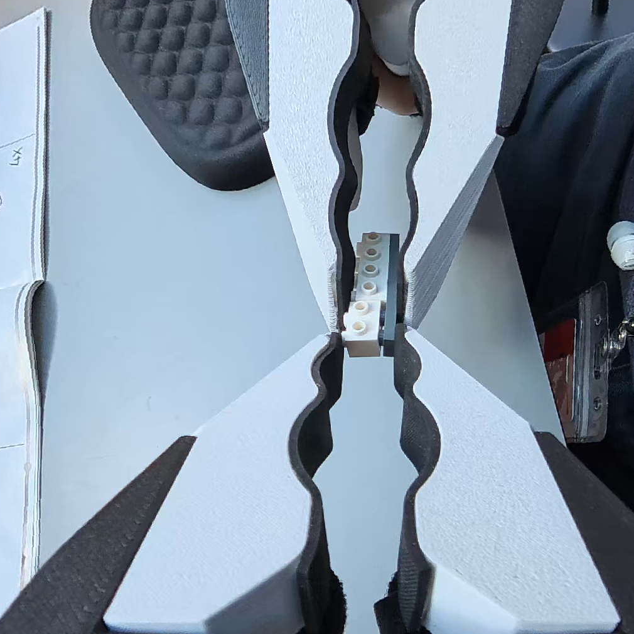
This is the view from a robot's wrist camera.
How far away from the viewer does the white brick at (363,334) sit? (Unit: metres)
Approx. 0.146 metres

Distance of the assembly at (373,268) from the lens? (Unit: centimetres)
Approx. 16.0 centimetres

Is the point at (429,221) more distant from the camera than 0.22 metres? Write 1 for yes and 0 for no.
0

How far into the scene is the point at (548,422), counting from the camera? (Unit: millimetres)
Approx. 190 millimetres

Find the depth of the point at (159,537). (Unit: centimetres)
Approx. 7.5 centimetres

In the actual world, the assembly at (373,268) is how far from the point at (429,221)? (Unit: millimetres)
Approx. 25 millimetres

